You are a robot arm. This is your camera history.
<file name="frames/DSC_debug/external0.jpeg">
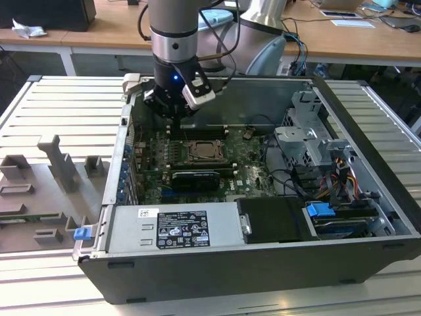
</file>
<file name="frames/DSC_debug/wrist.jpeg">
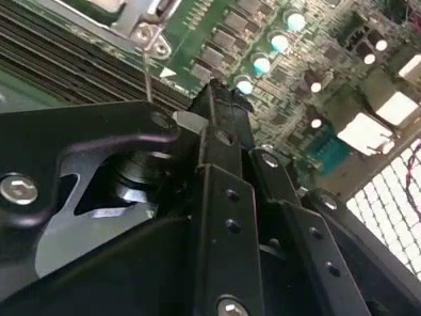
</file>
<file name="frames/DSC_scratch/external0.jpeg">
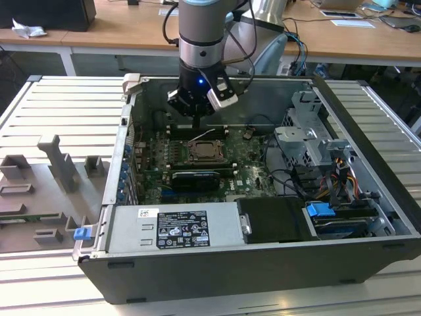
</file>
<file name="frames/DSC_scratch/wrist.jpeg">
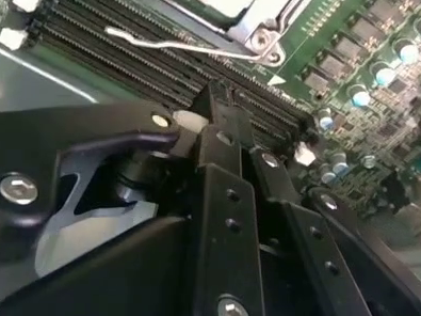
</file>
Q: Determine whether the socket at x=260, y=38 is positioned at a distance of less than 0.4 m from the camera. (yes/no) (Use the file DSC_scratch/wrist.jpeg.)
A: yes
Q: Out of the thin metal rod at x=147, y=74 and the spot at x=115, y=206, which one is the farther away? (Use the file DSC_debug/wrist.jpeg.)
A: the thin metal rod at x=147, y=74
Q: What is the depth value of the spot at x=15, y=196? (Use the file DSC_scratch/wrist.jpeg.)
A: 0.067 m
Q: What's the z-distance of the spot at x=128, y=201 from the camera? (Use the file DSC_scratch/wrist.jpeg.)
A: 0.107 m
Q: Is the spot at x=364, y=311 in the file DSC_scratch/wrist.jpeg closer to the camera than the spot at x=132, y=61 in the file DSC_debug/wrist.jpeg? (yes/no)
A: yes
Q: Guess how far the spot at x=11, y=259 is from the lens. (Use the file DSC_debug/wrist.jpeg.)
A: 0.069 m
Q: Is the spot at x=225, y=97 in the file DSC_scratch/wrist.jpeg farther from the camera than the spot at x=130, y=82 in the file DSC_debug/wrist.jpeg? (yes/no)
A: no
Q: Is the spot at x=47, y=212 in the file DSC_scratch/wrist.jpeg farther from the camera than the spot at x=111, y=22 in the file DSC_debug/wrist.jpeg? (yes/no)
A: no
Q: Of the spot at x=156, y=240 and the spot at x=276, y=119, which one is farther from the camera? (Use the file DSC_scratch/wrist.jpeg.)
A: the spot at x=276, y=119
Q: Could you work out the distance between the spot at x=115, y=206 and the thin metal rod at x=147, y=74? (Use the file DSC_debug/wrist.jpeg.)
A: 0.123 m
